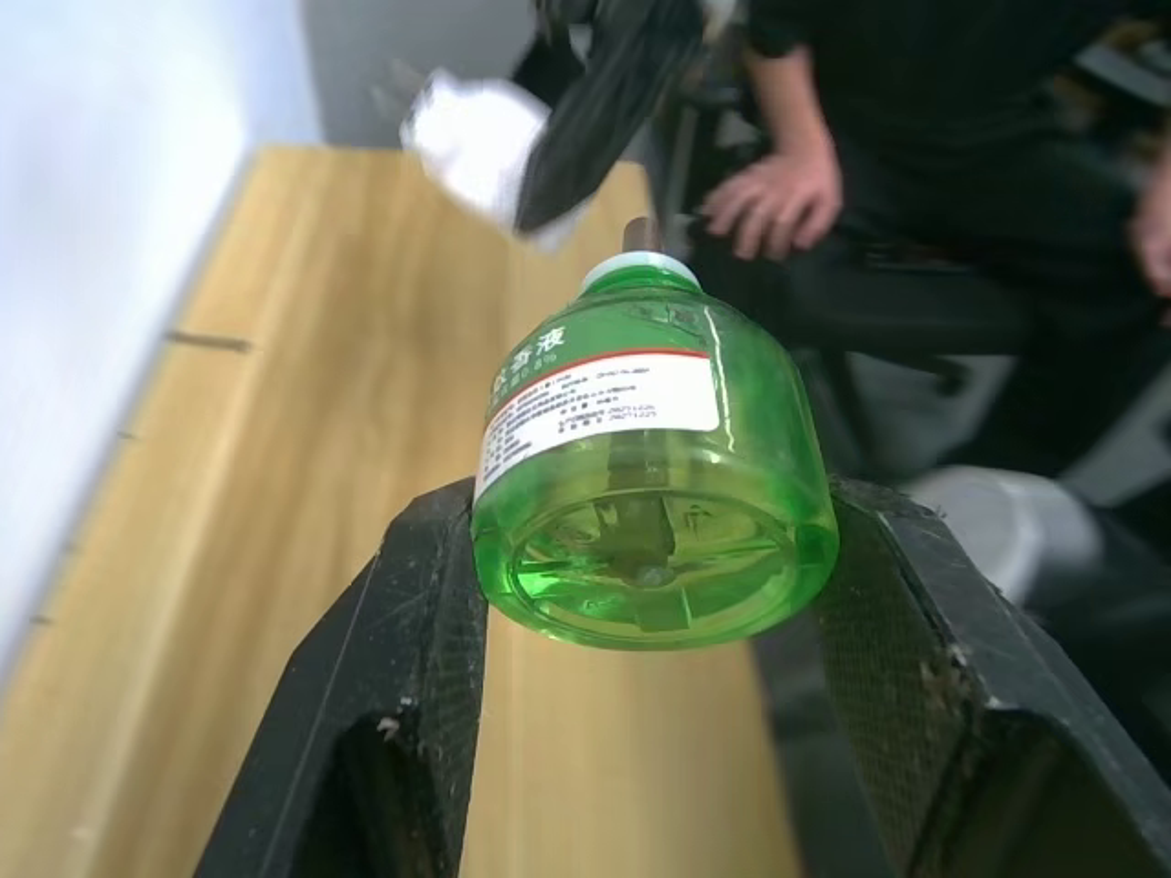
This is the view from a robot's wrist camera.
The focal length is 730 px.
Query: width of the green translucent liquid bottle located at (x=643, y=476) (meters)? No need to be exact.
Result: 0.04m.
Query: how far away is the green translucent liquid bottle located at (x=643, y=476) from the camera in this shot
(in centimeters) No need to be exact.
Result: 7cm.
